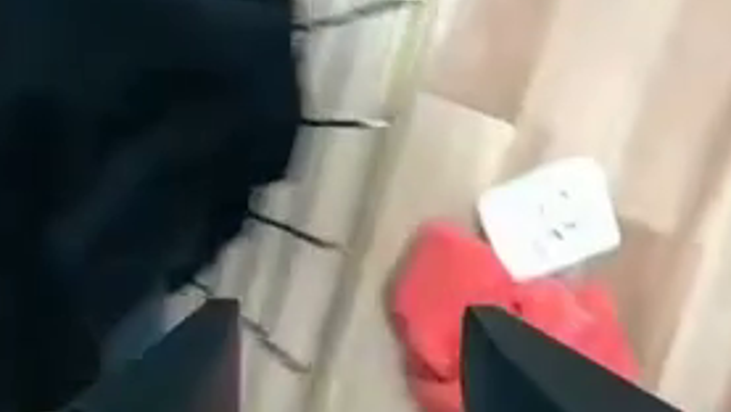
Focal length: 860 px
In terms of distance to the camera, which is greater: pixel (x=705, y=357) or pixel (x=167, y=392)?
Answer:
pixel (x=705, y=357)
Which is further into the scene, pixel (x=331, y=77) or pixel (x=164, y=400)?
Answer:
pixel (x=331, y=77)
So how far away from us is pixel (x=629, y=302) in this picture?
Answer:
13.3 in
